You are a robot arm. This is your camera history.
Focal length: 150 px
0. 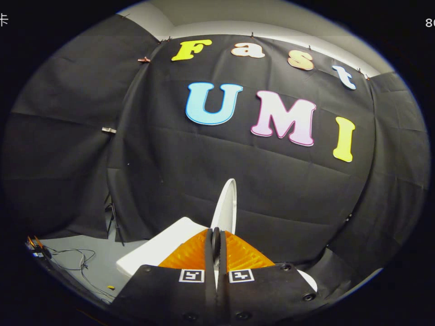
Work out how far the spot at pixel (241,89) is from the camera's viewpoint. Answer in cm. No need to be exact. 75cm.
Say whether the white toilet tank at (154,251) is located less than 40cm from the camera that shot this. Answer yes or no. Yes.
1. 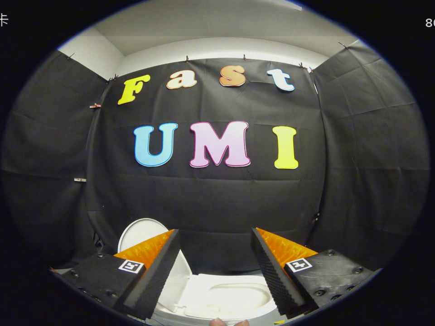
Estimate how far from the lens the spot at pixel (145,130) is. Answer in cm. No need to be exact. 91cm.
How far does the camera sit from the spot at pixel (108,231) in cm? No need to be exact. 80cm.
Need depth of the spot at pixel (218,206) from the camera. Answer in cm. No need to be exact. 80cm.
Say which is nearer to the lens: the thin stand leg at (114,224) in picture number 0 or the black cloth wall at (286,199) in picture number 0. The black cloth wall.
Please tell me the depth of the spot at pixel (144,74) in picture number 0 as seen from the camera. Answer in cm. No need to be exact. 89cm.
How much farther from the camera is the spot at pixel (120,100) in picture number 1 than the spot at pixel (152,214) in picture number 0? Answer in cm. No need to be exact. 13cm.
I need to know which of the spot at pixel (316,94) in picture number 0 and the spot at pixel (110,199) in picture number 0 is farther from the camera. The spot at pixel (110,199) in picture number 0.
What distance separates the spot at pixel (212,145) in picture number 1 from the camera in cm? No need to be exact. 86cm.
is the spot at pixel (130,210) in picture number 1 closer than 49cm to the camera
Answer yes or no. No.
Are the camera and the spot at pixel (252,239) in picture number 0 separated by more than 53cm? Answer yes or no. Yes.
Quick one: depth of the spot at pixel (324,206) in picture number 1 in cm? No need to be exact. 76cm.
